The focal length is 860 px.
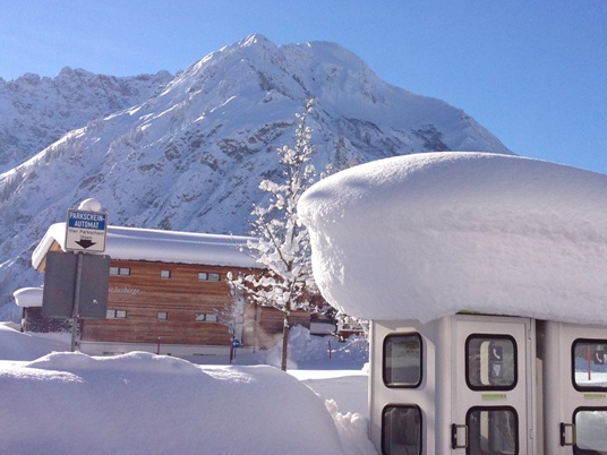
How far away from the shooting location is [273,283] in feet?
78.5

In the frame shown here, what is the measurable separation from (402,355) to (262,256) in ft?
61.1

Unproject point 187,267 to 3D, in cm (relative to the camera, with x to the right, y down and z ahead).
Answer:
(-460, 159, 3542)

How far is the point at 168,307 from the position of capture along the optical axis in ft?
116

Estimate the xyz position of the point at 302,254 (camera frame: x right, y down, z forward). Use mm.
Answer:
(6, 738, 24306)

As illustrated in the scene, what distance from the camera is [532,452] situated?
288 inches

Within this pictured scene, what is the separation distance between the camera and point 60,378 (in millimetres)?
5928

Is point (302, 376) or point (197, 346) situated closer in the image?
point (302, 376)

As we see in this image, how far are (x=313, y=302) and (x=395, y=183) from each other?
31456mm

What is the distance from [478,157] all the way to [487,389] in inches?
76.6

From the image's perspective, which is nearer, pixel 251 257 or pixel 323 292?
pixel 323 292

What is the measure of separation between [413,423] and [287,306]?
15.6 m

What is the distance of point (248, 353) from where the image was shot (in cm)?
3583

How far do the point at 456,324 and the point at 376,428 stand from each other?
4.16 ft

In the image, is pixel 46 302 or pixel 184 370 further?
pixel 46 302

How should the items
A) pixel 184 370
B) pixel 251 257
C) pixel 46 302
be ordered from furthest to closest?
pixel 251 257
pixel 46 302
pixel 184 370

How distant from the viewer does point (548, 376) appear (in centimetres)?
756

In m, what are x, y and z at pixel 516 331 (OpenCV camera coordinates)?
(1.84, 0.90, 7.33)

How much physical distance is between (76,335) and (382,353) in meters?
4.87

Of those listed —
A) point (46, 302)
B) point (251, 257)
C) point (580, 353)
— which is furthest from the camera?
point (251, 257)

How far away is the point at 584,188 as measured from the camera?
6.99 m

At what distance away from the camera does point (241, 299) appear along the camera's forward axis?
34589 mm

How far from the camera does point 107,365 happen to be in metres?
6.39
